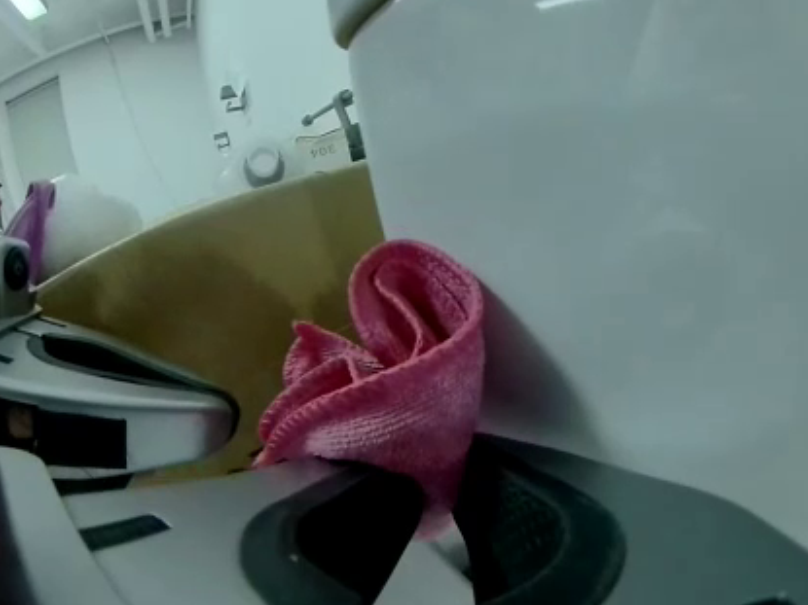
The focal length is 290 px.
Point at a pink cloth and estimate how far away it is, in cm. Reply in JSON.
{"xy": [396, 403], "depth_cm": 7.4}
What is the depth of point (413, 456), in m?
0.08
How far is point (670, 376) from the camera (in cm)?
4.9
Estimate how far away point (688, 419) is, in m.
0.05
